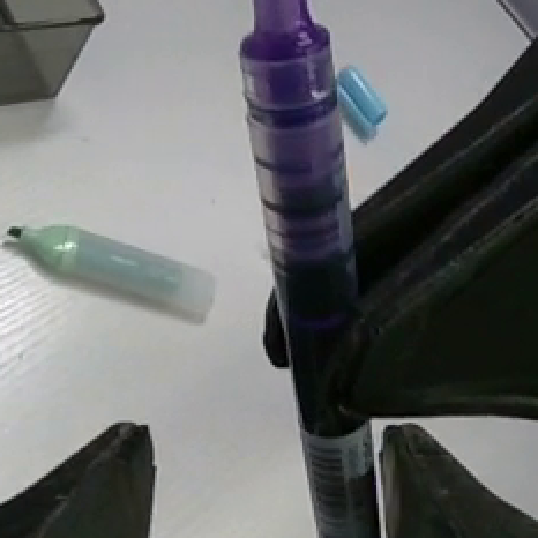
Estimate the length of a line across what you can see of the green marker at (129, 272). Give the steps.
Actual size ≈ 10.5 cm
Endpoints: (9, 232), (213, 300)
Apparent size = sqrt((213 - 9)^2 + (300 - 232)^2) = 215 px
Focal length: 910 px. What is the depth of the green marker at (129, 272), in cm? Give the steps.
Distance from the camera = focal length * actual size / apparent size = 910 * 10.5 / 215 = 44.4 cm
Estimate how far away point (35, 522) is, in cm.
9.8
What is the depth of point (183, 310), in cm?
45.3
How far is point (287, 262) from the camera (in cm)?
10.2
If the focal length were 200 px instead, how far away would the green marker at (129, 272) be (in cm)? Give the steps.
Distance from the camera = focal length * actual size / apparent size = 200 * 10.5 / 215 = 9.8 cm
